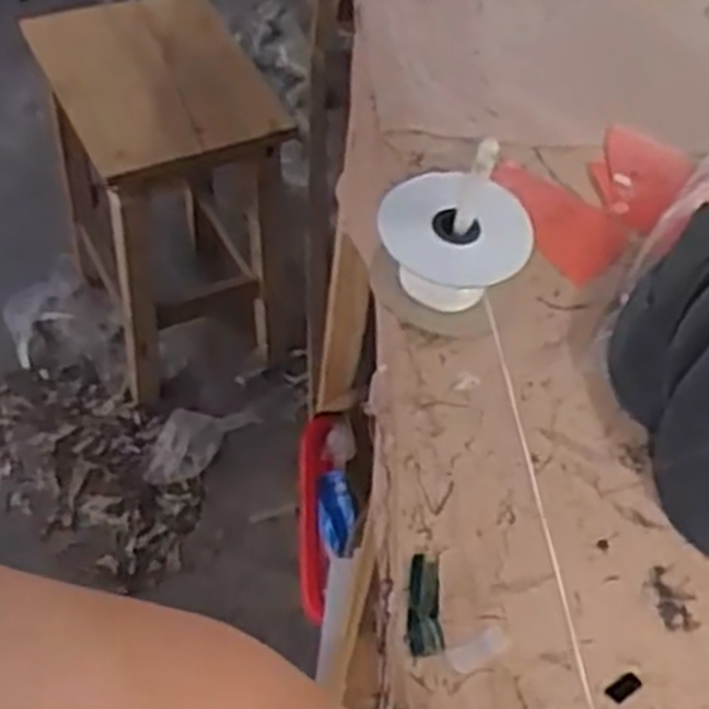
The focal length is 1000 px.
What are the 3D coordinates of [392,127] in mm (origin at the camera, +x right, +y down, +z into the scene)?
(27, -159, 716)

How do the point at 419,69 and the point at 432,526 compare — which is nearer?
the point at 432,526

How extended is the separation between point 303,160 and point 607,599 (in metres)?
1.29

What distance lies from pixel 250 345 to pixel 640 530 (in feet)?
3.20

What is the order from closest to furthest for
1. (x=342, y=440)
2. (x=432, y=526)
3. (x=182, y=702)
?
(x=182, y=702), (x=432, y=526), (x=342, y=440)

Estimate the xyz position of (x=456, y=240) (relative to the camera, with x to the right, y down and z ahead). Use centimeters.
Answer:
(6.1, -6.7, 59.9)

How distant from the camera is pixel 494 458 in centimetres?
56.1

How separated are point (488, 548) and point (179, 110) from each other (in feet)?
2.53

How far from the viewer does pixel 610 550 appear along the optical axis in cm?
53.0

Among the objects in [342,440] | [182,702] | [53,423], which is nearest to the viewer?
[182,702]

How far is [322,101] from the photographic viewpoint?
6.205ft

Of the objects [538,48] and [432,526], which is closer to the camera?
[432,526]

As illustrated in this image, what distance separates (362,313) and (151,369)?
0.50 metres

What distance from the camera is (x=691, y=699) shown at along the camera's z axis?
18.90 inches

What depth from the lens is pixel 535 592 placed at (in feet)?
1.67

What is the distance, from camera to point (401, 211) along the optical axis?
606mm

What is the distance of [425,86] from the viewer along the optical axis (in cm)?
73.7

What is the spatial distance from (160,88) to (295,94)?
752 mm

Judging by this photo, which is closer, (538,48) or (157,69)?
(538,48)

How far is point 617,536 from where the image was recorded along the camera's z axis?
1.761ft

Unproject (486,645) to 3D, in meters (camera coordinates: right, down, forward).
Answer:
(0.066, 0.145, 0.489)

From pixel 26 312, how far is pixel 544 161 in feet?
3.17

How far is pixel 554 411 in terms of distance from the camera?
1.922 ft
